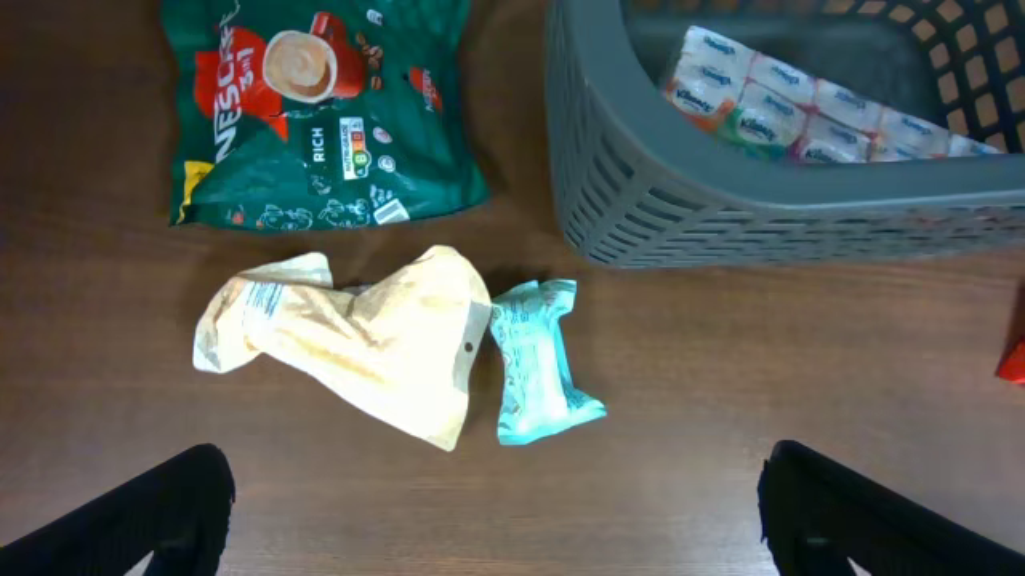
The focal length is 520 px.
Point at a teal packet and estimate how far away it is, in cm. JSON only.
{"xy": [537, 360], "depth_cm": 37.7}
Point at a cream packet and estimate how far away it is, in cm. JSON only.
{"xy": [369, 346], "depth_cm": 38.1}
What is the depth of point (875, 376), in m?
0.45
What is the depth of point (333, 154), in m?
0.36
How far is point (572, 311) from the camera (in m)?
0.43
